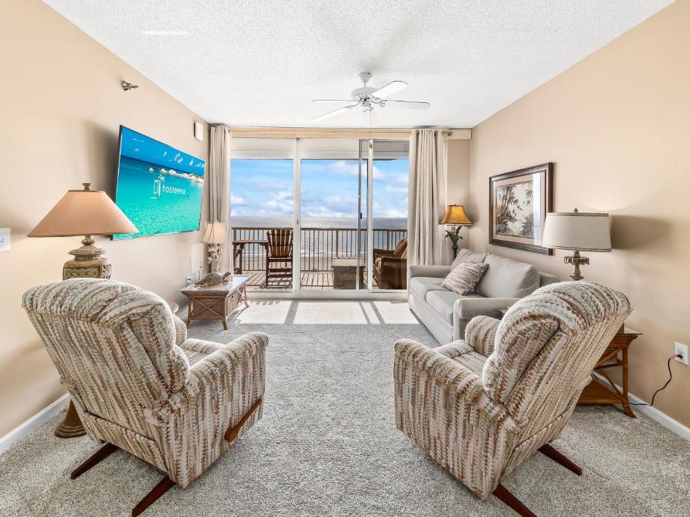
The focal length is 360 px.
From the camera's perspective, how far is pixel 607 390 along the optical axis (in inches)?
95.3

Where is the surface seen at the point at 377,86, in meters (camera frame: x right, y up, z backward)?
(0.31, 1.65, -3.47)

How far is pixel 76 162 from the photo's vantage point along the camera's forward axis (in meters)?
2.35

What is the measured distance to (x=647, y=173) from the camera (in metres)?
2.38

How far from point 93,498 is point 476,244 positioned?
4695mm

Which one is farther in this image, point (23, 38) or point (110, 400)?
point (23, 38)

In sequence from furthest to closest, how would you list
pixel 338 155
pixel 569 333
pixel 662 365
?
pixel 338 155 → pixel 662 365 → pixel 569 333

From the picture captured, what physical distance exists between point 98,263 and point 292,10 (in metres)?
1.93

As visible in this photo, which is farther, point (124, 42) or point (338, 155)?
point (338, 155)

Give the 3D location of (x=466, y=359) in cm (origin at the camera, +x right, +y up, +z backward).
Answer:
(64, -54, -196)

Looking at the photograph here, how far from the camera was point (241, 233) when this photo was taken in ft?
24.1

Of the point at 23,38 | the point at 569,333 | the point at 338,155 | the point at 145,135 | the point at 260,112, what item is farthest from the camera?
the point at 338,155

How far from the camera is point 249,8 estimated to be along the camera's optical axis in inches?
86.4

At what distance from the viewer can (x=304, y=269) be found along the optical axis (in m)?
6.69

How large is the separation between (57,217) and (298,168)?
3692 millimetres

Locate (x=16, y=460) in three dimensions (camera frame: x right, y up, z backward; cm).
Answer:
(-162, -99, -169)

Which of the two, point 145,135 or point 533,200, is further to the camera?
point 533,200

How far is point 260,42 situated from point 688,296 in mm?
3166

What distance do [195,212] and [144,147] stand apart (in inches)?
53.4

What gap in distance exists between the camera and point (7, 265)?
5.98 ft

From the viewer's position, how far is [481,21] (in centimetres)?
237

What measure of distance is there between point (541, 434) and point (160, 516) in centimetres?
159

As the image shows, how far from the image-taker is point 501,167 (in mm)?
4310
